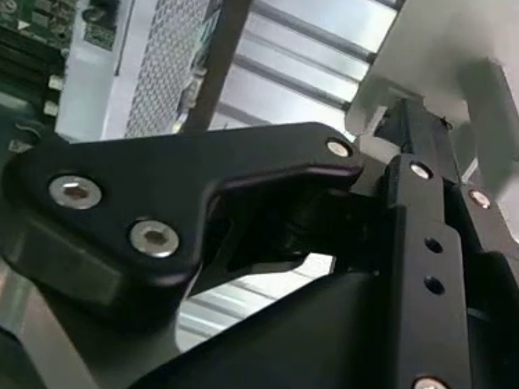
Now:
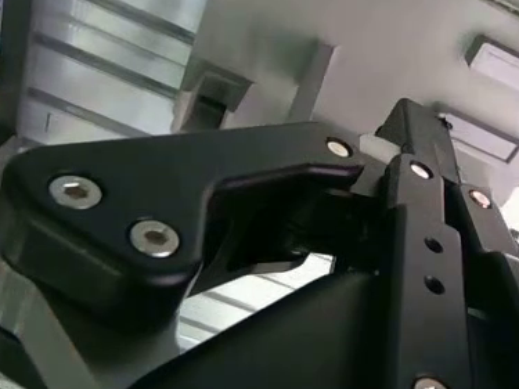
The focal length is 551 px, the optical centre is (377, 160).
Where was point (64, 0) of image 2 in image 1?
[263, 25]
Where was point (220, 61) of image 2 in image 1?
[396, 78]
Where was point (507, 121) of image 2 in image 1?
out of view
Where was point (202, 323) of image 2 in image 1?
hidden
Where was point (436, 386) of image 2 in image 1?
on the gripper
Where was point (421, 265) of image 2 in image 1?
on the gripper
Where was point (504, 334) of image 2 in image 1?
on the gripper
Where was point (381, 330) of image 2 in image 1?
on the gripper
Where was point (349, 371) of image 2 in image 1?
on the gripper
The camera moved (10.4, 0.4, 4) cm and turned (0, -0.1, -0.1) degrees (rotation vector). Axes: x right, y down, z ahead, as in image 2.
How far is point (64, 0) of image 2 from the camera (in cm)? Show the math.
Match in image 1: (263, 25)
Lens distortion: small
With the camera's turn undone = (263, 25) rotated by (0, 0.1, 0.1) degrees = (264, 25)
Parallax in x = 264 − 64 = 200 px
Pixels from centre = 264 − 377 = -113 px
Depth = (focal length × move right − pixels from centre × move ahead) ÷ parallax = (551 × 10.4 − (-113) × 4) ÷ 200 = (5730.4 − (-452)) ÷ 200 = 6182.4 ÷ 200 = 30.9 cm
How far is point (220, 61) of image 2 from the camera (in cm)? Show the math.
Match in image 1: (396, 78)
Lens distortion: small
With the camera's turn undone = (396, 78) rotated by (0, 0.1, 0.1) degrees = (397, 78)
Parallax in x = 397 − 220 = 177 px
Pixels from centre = 397 − 377 = 20 px
Depth = (focal length × move right − pixels from centre × move ahead) ÷ parallax = (551 × 10.4 − 20 × 4) ÷ 177 = (5730.4 − 80) ÷ 177 = 5650.4 ÷ 177 = 31.9 cm
